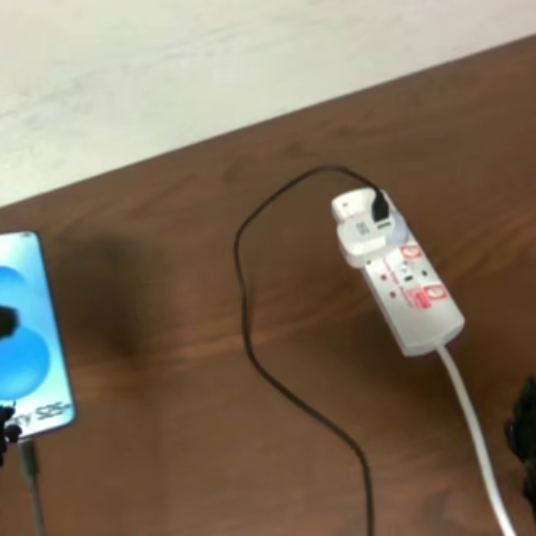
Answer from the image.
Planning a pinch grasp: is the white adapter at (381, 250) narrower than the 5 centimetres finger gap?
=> nope
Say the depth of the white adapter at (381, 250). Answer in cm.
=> 53.2 centimetres
